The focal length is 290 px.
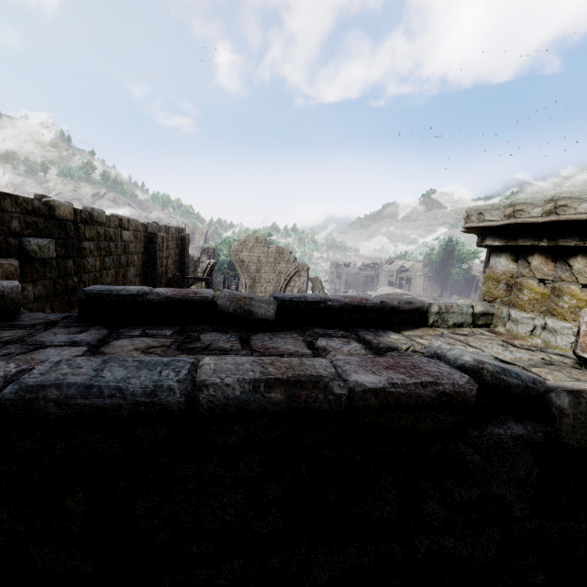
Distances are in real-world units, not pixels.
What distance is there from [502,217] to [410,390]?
271 cm

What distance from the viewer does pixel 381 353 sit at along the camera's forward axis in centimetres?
223

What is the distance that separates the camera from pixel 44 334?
83.4 inches

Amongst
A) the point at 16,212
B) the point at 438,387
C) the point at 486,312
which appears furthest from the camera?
the point at 16,212

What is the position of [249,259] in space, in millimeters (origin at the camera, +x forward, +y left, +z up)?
(22562, 3349, 2644)

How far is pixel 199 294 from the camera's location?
269 centimetres

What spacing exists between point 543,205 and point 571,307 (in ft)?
3.04

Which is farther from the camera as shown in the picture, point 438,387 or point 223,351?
point 223,351

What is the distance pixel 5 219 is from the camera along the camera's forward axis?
5062 mm

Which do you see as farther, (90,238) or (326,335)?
(90,238)

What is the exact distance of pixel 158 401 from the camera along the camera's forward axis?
0.96 m

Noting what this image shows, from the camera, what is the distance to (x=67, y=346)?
1931 millimetres

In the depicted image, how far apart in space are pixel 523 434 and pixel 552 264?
2231 mm

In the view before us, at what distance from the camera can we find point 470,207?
10.9ft

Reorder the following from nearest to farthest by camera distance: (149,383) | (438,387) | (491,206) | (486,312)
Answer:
(149,383) → (438,387) → (491,206) → (486,312)

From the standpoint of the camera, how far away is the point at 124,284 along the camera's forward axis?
10000 mm

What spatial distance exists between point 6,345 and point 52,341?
0.23 metres

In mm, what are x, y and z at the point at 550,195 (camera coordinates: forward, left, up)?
(2486, -2179, 827)

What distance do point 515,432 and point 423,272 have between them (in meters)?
74.0

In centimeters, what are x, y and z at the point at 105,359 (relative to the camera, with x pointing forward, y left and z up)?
(114, 73, -25)

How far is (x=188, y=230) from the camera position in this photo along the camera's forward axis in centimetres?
6994

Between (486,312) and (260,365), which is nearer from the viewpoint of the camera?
(260,365)

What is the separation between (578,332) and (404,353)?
4.18 feet
